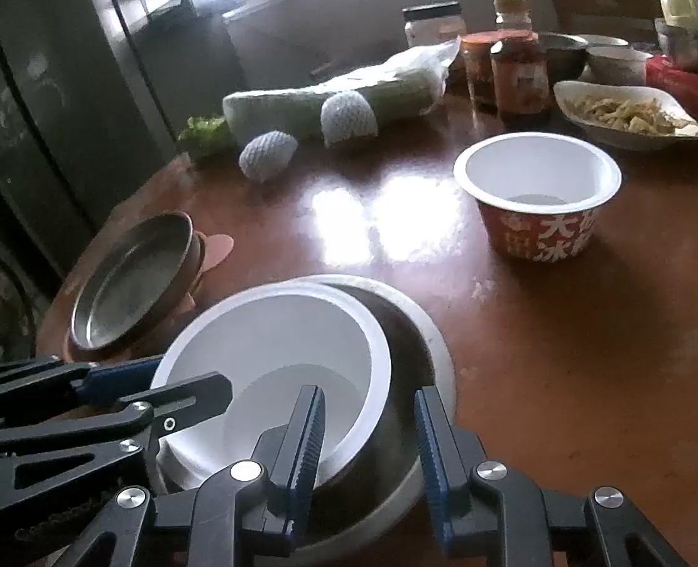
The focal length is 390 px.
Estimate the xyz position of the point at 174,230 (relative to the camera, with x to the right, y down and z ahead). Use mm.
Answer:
(-150, -46, 308)

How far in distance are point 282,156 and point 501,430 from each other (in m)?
0.360

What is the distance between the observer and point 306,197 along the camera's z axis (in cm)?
37.6

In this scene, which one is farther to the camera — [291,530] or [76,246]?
[76,246]

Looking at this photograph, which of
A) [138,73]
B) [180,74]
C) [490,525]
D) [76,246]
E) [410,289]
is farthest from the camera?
[76,246]

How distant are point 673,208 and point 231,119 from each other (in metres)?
0.520

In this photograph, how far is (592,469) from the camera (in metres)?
0.131

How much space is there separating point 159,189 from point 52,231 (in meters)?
1.089

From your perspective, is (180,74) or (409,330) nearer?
(409,330)

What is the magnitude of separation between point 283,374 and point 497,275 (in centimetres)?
14.3

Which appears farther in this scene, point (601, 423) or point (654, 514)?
point (601, 423)

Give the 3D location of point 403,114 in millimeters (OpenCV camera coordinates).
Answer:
(62, -204, 433)

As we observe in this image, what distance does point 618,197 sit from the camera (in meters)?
0.253

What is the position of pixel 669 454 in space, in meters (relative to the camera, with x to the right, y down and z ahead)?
(0.145, 0.078, 0.119)

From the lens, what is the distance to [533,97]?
1.112ft

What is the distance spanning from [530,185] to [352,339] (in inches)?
7.40

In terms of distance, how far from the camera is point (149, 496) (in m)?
0.066

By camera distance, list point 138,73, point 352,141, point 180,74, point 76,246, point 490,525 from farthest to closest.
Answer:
1. point 76,246
2. point 180,74
3. point 138,73
4. point 352,141
5. point 490,525

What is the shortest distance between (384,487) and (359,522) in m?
0.015

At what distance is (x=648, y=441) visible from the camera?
128mm

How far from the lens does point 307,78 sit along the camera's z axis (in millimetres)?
1346

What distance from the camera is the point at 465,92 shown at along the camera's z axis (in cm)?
50.4

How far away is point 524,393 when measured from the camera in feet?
0.558
